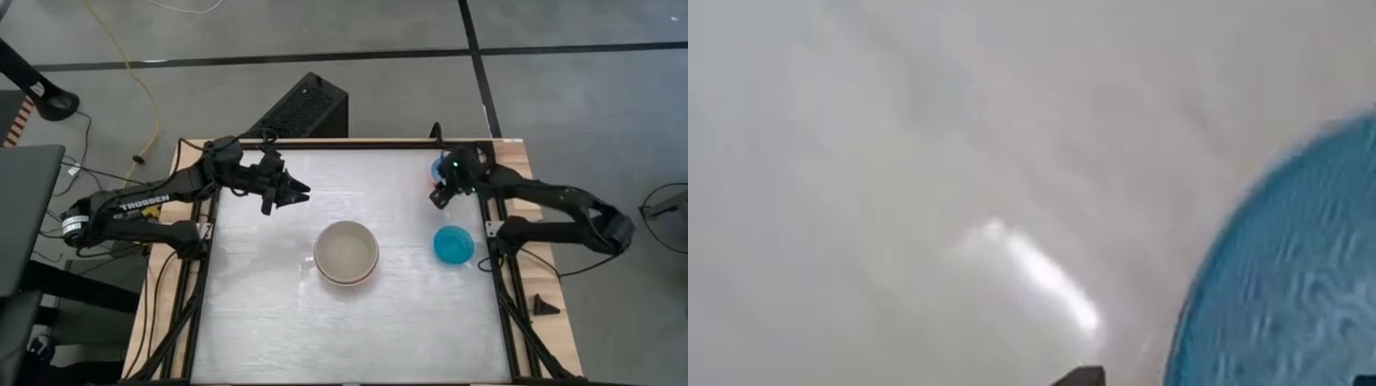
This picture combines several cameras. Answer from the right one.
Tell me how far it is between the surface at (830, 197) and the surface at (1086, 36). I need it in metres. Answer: Approximately 0.072 metres.
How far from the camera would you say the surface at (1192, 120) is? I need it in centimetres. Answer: Approximately 17.9 centimetres.
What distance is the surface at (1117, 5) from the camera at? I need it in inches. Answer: Approximately 7.5 inches.
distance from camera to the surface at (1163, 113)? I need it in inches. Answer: Approximately 7.1 inches.
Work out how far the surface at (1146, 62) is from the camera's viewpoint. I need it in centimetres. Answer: Approximately 18.5 centimetres.
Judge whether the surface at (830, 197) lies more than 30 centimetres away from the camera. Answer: Nope.
